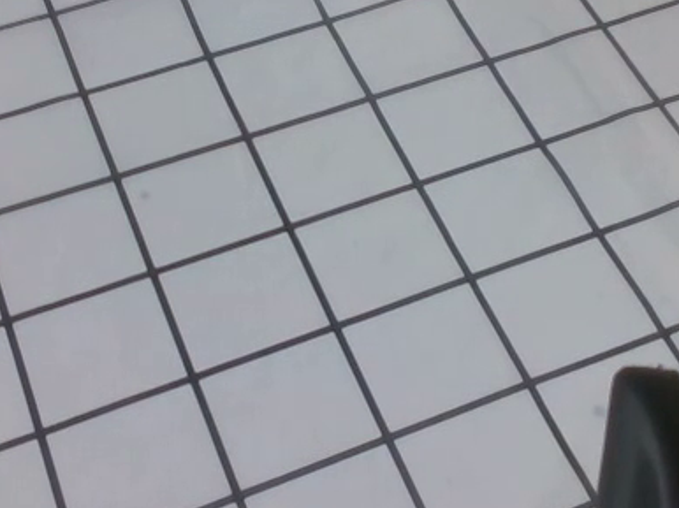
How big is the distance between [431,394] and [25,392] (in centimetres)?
12.4

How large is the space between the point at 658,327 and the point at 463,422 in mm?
70

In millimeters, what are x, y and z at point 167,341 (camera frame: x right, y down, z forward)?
(-54, 28, 336)

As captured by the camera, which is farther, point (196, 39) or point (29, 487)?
point (196, 39)

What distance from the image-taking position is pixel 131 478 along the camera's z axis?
0.315m

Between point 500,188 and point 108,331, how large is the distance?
13.9cm

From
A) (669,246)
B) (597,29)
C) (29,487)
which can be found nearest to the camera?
(29,487)

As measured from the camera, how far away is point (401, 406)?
1.075 ft

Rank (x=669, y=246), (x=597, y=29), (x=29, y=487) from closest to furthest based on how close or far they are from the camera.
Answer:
1. (x=29, y=487)
2. (x=669, y=246)
3. (x=597, y=29)

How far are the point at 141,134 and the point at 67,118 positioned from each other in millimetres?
28

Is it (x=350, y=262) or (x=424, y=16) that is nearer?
(x=350, y=262)

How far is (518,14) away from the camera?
40.3cm

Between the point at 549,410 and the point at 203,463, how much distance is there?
0.105m

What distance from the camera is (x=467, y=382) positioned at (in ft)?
1.090

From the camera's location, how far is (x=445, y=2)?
406mm

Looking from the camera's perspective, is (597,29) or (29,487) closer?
(29,487)

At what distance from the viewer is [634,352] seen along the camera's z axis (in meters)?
0.338

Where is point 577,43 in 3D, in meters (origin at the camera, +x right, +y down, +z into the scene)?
(0.088, -0.078, 0.397)

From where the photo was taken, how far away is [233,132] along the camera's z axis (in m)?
0.375

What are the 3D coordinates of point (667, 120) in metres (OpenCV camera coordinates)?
(0.115, -0.047, 0.381)

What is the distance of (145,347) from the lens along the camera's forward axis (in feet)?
1.099

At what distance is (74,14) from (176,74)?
0.049m

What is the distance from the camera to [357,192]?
0.364 metres
